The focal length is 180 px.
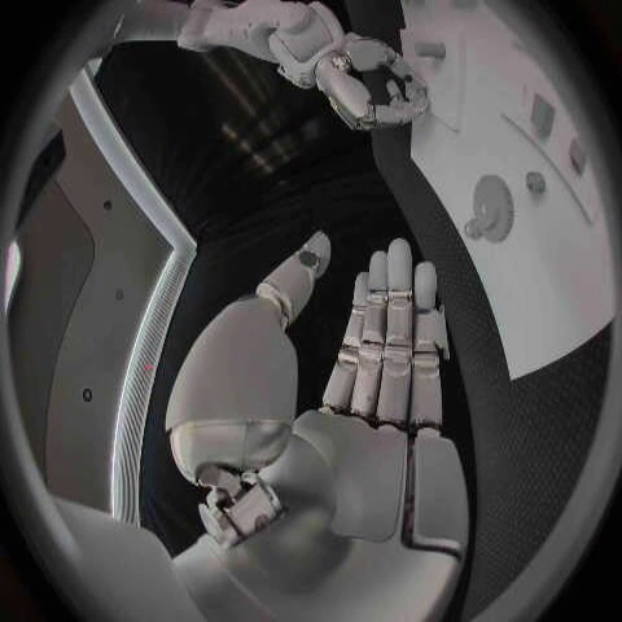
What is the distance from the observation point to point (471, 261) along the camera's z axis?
19.8cm

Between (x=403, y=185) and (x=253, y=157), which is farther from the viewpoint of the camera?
(x=253, y=157)

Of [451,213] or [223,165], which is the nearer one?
[451,213]

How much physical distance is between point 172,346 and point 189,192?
38.72 inches

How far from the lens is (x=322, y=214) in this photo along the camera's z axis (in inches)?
42.05

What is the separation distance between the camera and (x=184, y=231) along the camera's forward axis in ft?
4.143

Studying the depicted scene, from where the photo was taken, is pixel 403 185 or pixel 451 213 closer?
pixel 451 213

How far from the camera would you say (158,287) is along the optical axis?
42.48 inches

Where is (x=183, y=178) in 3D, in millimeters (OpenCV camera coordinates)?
(-986, -811, 972)

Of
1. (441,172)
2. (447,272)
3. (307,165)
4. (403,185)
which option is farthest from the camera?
(307,165)

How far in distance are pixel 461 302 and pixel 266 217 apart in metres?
1.300

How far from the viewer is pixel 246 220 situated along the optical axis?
130.5 cm

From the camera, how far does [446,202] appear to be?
22.3 centimetres

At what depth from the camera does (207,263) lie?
1275 millimetres

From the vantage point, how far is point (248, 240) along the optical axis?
47.40 inches

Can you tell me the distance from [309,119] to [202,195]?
941mm

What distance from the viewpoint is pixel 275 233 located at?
3.728 ft

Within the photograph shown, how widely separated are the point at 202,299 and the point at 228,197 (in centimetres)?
70.4

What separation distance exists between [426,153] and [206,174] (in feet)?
4.649

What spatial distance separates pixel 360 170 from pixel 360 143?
0.166m

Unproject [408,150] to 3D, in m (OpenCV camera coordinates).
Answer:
(0.210, -0.285, 0.296)

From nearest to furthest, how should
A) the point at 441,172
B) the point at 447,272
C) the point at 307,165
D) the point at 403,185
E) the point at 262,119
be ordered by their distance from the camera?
1. the point at 441,172
2. the point at 447,272
3. the point at 403,185
4. the point at 262,119
5. the point at 307,165

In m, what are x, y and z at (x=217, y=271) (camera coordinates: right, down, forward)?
(-0.723, -0.243, 1.196)
